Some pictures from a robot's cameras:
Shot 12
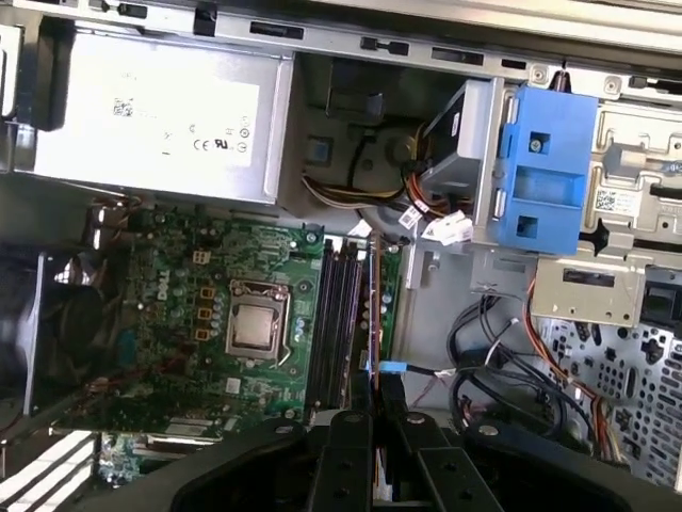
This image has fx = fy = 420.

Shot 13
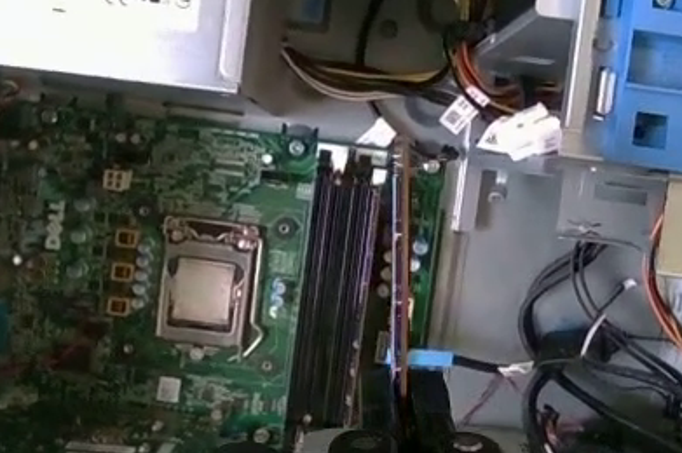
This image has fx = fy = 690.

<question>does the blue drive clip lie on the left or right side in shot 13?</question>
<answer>Right</answer>
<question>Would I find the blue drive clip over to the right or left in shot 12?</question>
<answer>Right</answer>
